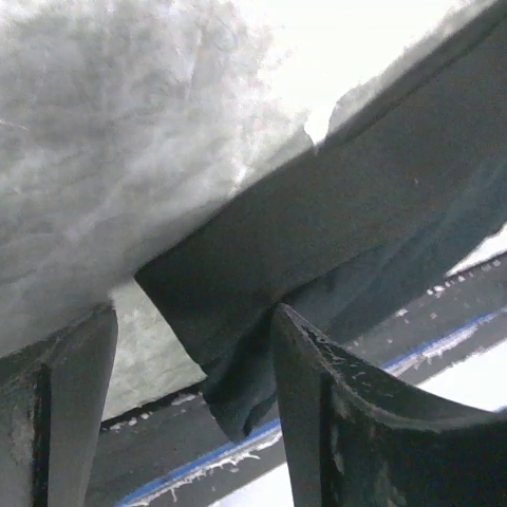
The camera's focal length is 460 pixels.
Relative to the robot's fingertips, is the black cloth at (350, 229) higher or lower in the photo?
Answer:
higher
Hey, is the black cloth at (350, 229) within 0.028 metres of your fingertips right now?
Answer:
nope
